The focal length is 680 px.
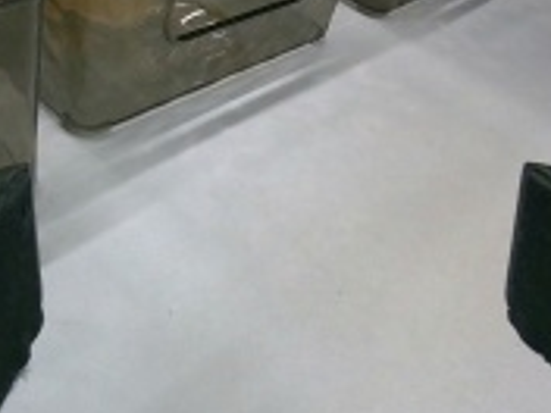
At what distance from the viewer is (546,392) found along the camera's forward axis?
0.21 m

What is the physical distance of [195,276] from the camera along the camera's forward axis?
0.21m

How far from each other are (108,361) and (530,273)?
0.392ft

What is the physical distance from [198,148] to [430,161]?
0.10 metres

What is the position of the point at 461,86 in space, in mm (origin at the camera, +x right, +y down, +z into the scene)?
(89, -59, 332)

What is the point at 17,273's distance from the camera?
0.09 m

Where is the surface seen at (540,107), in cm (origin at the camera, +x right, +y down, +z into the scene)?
(12.6, -4.8, 33.4)

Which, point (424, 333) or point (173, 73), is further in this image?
point (173, 73)

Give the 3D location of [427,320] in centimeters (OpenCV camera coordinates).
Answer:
(4.7, 3.6, 22.1)

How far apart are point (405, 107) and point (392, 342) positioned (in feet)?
0.42

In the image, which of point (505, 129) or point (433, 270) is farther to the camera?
point (505, 129)

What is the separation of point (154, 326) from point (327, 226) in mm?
75

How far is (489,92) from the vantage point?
334 millimetres

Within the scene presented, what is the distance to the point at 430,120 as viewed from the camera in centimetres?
30.3

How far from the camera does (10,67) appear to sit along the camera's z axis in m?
0.17

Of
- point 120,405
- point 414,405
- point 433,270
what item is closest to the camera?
point 120,405

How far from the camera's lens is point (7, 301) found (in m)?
0.09

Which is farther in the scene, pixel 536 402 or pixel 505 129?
pixel 505 129

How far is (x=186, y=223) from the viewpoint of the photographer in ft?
0.73

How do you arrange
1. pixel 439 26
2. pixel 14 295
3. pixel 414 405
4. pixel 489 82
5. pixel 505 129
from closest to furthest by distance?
pixel 14 295 < pixel 414 405 < pixel 505 129 < pixel 489 82 < pixel 439 26

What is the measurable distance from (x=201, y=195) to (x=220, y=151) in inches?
1.00

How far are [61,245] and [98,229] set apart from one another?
0.043ft

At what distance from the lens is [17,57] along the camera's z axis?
0.17 metres
